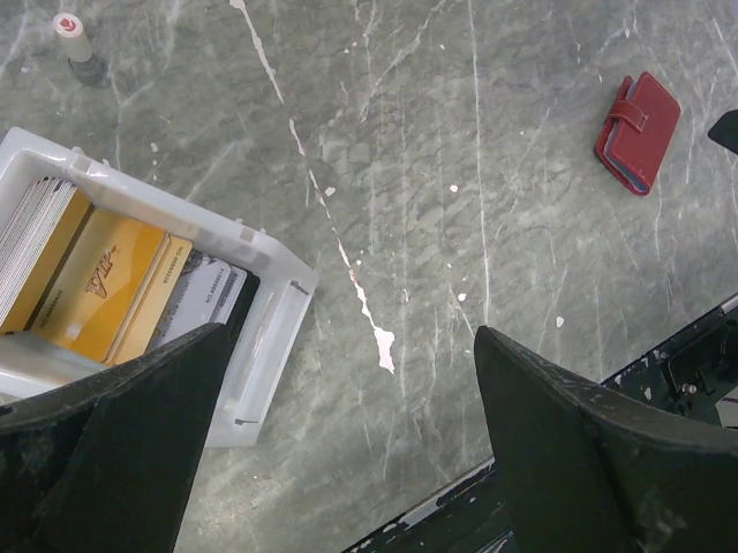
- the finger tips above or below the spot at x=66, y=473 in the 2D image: above
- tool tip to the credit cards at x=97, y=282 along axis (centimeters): 9.3
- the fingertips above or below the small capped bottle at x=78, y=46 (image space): below
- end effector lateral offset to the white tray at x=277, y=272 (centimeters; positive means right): -5.9
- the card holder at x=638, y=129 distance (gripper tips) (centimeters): 43.4
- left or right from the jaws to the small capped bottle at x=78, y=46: left
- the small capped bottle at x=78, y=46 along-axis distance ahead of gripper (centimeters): 19.2
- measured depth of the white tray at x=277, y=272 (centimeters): 28.3
